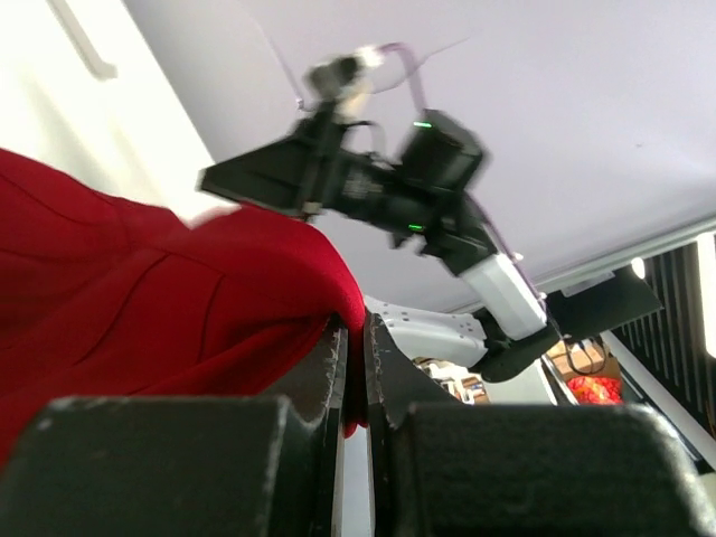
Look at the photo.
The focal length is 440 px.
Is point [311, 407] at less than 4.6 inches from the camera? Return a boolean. True
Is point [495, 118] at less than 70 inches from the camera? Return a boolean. True
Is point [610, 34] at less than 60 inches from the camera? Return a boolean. True
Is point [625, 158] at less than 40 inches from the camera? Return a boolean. True
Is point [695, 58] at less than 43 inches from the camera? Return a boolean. True
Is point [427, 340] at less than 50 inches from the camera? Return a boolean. True
